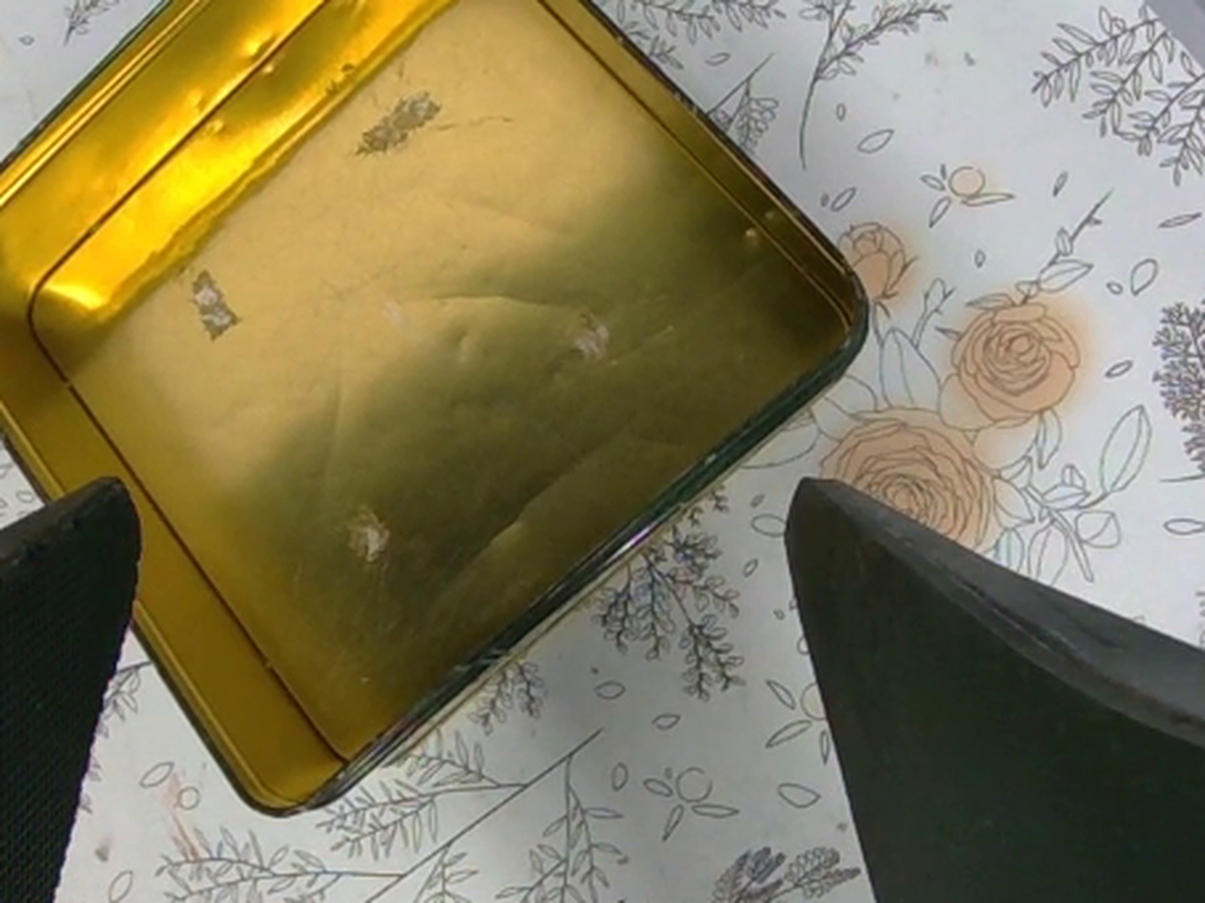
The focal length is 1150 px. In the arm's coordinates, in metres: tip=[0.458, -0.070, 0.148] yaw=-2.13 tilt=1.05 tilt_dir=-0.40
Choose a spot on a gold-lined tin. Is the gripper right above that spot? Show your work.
Gold-lined tin: pixel (380, 287)
Going straight down, the gripper lands at: (622, 524)
Offset right in the picture ≈ -0.063 m
Offset up in the picture ≈ 0.062 m
Picture right, in the arm's axes = (cos(yaw), sin(yaw)) = (cos(-2.13), sin(-2.13)) = (-0.531, -0.848)
Picture up, in the arm's axes = (-sin(yaw), cos(yaw)) = (0.848, -0.531)
Move = offset right × picture right + offset up × picture up = -0.063 × (-0.531, -0.848) + 0.062 × (0.848, -0.531) = (0.086, 0.021) m
Target = tip + move = (0.458, -0.070) + (0.086, 0.021) = (0.544, -0.049) m
Length of the move = √(0.086² + 0.021²) = 0.089 m
Lined up (within 0.02 m)? 0.089 ≥ 0.02, so no
